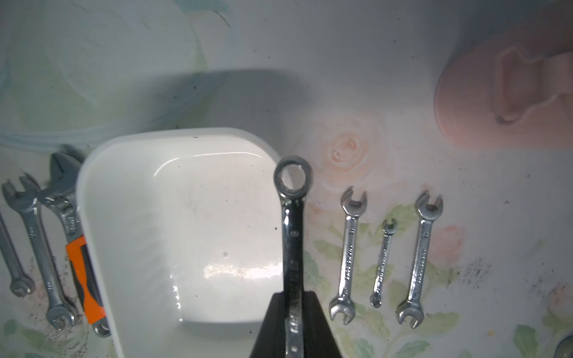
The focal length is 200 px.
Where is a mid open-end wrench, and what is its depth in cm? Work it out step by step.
Position in the image: (391, 228)
Edges: (376, 307), (390, 224)
Span in pixels = √((390 - 376)² + (307 - 224)²) = 84 px
True span ≈ 9.8 cm
Depth = focal length · true span / span in pixels = 200 · 9.8 / 84 = 23.3 cm
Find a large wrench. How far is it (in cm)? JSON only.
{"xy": [60, 306], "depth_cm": 24.3}
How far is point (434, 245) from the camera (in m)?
0.228
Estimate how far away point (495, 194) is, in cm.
21.7
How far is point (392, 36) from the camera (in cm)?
19.2
